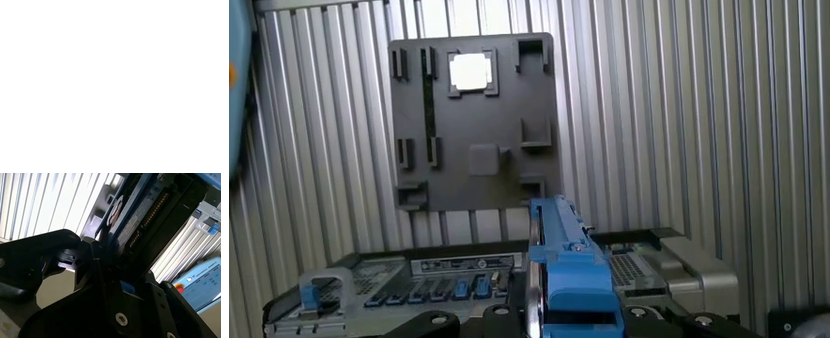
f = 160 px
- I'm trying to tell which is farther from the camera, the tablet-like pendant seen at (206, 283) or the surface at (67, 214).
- The tablet-like pendant seen at (206, 283)
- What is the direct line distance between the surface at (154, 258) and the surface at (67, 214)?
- 403 mm
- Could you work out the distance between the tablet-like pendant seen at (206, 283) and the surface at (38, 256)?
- 629 mm
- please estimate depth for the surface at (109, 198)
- 405 mm
